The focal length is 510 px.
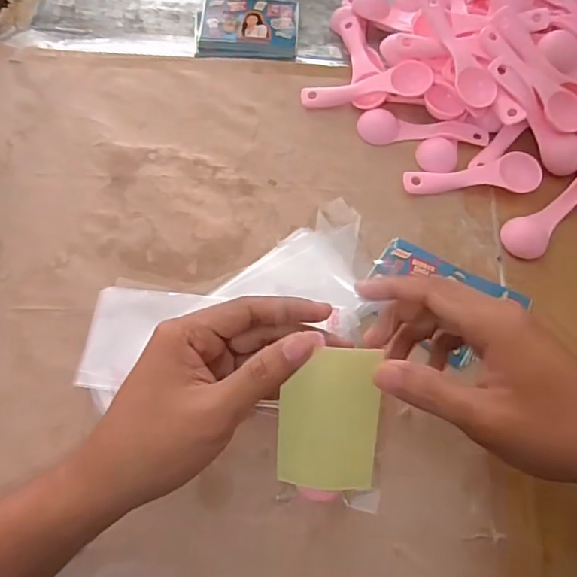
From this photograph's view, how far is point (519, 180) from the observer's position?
1.314 feet

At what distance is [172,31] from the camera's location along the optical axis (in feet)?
1.61

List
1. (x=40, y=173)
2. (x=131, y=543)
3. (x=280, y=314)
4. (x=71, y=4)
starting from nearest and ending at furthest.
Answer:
(x=280, y=314) < (x=131, y=543) < (x=40, y=173) < (x=71, y=4)

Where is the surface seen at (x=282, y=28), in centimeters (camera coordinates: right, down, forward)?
(-0.4, -25.2, 47.7)

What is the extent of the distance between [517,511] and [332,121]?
0.33 meters

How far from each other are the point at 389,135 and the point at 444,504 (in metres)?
0.29

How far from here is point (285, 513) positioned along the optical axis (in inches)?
13.15

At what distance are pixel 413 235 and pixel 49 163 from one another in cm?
30.4

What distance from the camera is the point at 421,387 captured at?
262 millimetres

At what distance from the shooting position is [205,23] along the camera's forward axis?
18.75 inches

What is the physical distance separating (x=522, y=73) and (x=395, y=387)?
29.6 cm

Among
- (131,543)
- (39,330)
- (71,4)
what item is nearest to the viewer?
(131,543)

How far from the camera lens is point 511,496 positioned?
1.076 feet

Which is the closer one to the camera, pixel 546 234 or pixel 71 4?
pixel 546 234

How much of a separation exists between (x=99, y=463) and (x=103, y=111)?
0.31 meters

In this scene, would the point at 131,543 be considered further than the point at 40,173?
No

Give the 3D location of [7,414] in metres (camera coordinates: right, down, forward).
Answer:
(-0.186, 0.083, 0.361)

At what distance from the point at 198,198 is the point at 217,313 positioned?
0.15 meters

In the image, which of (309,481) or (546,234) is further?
(546,234)

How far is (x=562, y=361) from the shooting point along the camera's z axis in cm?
24.7

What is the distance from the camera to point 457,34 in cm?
41.7

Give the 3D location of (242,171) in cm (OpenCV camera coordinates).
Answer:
(-3.6, -9.8, 42.1)

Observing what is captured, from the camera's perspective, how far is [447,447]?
13.35 inches
